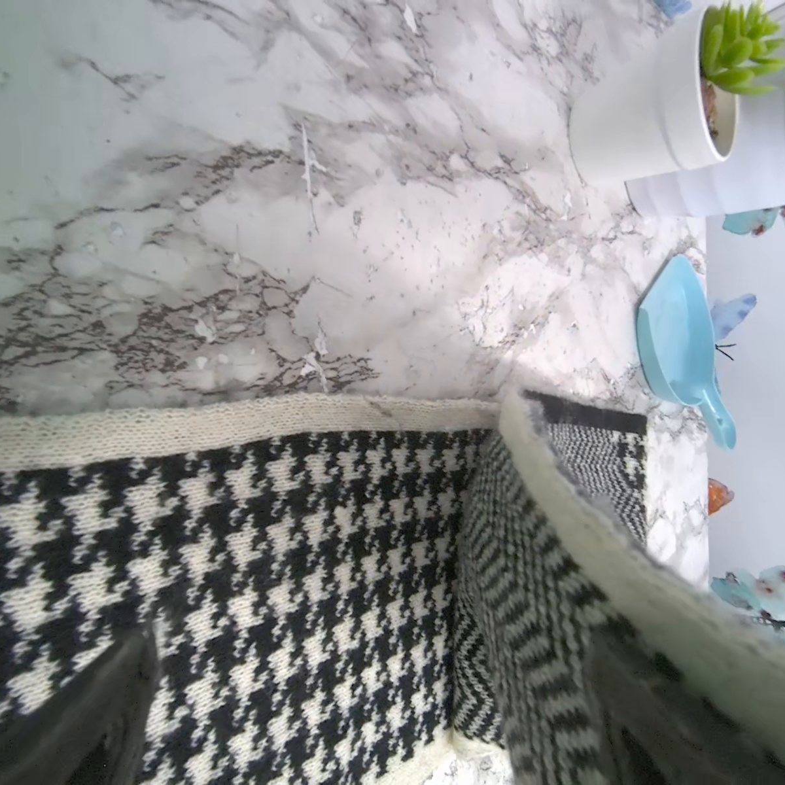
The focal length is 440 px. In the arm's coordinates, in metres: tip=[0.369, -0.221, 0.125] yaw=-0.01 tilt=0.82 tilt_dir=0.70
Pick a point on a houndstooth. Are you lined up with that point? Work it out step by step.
Houndstooth: pixel (203, 543)
Spot straight below the gripper: (196, 541)
Error right in the image ≈ 0.003 m
Error up in the image ≈ -0.001 m
Image right, in the arm's axes = (cos(yaw), sin(yaw)) = (cos(-0.01), sin(-0.01)) = (1.000, -0.010)
Image up, in the arm's axes = (-sin(yaw), cos(yaw)) = (0.010, 1.000)
Move = error right × image right + error up × image up = 0.003 × (1.000, -0.010) + (-0.001) × (0.010, 1.000) = (0.003, -0.001) m
Goal = tip + move = (0.369, -0.221) + (0.003, -0.001) = (0.372, -0.222) m
Length of the move = √(0.003² + (-0.001)²) = 0.003 m
Lined up (within 0.02 m)? 0.003 < 0.02, so yes
